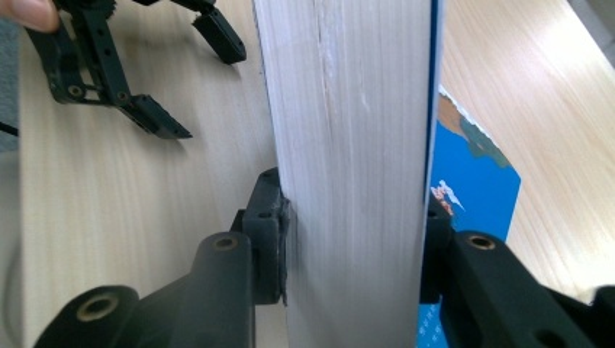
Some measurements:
Between the point at (261, 205) and the point at (93, 297), the object deeper in the scene is the point at (261, 205).
In camera coordinates, the point at (337, 100) has a depth of 3 inches.
The point at (314, 299) and the point at (93, 297) sit about 2 inches from each other.
